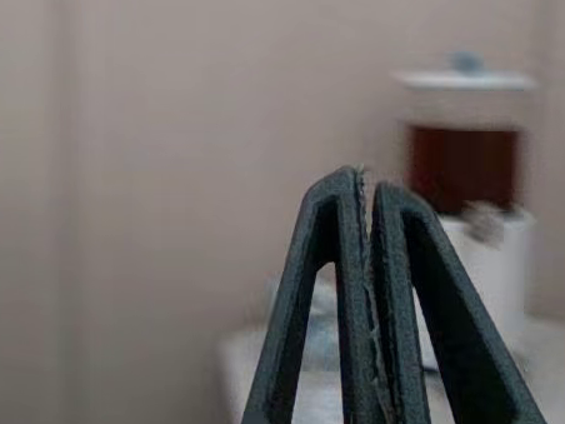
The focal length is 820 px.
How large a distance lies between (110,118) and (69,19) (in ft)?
0.518

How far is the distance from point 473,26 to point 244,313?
1.991 feet

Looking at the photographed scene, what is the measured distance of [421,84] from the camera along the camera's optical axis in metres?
1.176

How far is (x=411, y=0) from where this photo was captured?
1320 millimetres

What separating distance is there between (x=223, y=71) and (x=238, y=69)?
0.079 feet

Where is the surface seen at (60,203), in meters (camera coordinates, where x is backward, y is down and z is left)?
(-1.282, -0.014, 0.347)

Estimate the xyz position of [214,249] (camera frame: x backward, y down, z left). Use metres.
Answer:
(-1.347, 0.062, 0.112)

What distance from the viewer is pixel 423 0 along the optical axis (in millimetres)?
1323

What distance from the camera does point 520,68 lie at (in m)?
1.373

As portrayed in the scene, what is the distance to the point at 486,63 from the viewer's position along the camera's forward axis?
4.469 feet

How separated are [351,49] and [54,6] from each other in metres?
0.463

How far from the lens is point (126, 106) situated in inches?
50.10

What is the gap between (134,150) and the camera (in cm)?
128.9

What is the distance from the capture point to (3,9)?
120.6 cm

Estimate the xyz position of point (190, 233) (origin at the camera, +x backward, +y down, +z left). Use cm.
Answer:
(-133.4, 3.5, 15.0)

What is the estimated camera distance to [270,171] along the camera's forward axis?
1340mm

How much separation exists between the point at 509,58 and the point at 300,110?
1.190ft
